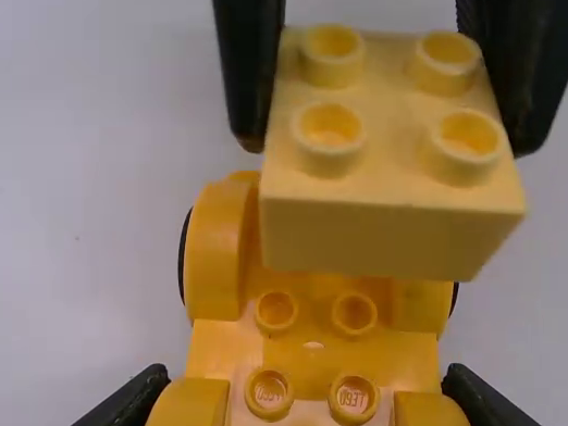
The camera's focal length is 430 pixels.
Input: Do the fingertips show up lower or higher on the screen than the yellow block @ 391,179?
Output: lower
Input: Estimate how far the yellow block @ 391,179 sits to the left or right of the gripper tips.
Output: right: 1.1 centimeters
